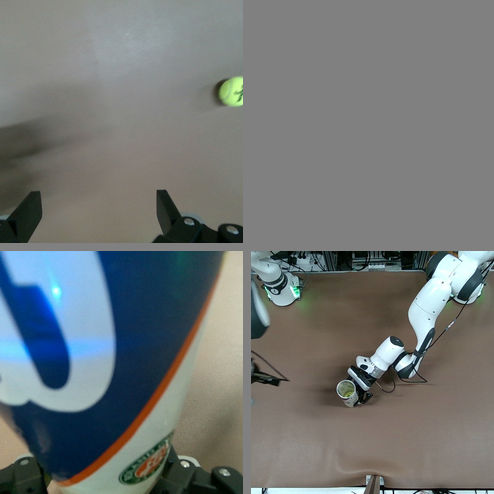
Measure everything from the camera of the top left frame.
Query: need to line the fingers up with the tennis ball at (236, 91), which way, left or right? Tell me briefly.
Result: Easy: right.
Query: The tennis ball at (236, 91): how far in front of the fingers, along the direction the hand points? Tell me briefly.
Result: Estimated 280 millimeters.
